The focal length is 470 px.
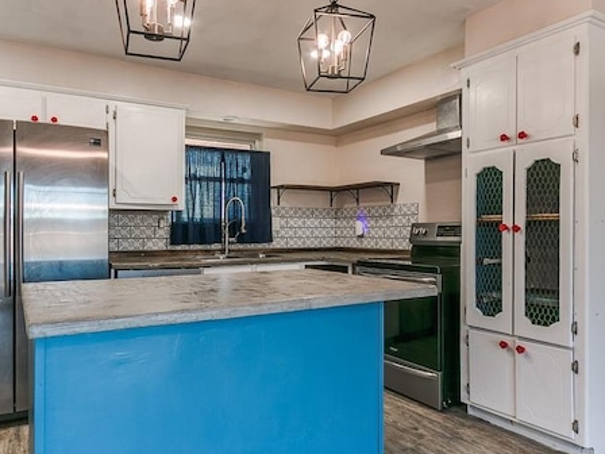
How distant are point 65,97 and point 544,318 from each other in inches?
143

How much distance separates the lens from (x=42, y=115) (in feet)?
11.3

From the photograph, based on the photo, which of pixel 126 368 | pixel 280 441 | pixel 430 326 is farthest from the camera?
pixel 430 326

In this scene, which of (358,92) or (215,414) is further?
(358,92)

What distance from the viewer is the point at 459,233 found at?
3566mm

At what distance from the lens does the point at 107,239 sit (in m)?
3.12

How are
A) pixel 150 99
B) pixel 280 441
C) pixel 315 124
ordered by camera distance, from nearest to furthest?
pixel 280 441, pixel 150 99, pixel 315 124

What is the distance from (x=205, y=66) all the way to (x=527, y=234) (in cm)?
288

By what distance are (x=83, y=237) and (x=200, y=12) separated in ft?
5.54

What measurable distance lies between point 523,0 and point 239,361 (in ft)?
8.66

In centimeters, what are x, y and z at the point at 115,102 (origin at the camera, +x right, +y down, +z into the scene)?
(-153, -102, 374)

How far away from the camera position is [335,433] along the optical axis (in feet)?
6.77

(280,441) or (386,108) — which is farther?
(386,108)

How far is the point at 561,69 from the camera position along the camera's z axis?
261 centimetres

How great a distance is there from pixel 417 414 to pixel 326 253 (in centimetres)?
213

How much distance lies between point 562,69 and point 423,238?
1553mm

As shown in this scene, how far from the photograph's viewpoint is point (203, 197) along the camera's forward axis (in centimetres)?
447

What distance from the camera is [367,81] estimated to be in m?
4.50

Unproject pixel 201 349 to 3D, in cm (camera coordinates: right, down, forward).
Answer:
(-37, 45, 171)

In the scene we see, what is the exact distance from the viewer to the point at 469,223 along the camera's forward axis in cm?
314

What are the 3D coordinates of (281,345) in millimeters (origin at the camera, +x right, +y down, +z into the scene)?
(-87, 477, 1900)

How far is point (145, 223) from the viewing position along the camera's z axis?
4233 mm

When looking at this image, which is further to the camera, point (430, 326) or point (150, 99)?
point (150, 99)
